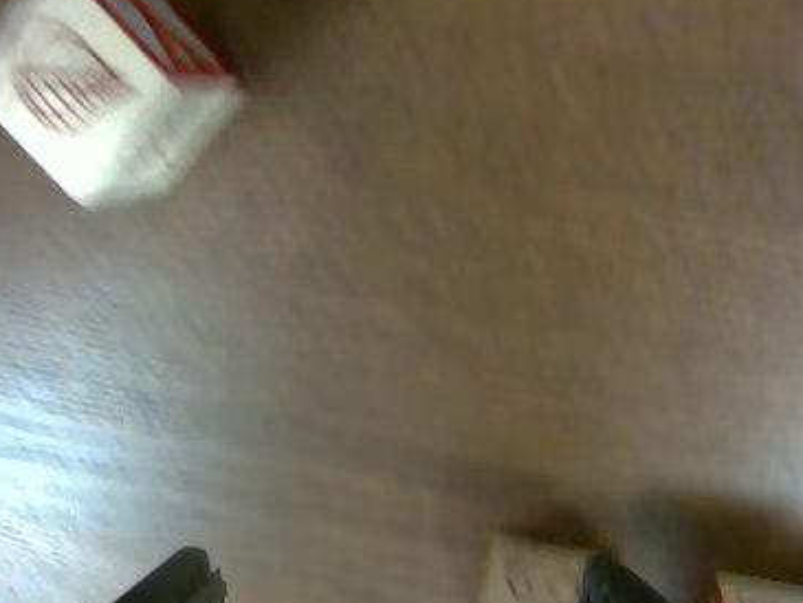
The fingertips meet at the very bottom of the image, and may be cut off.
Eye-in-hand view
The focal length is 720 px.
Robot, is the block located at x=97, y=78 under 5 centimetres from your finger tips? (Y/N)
N.
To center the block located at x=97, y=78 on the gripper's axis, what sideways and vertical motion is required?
Left by 5.1 centimetres; up by 5.9 centimetres.
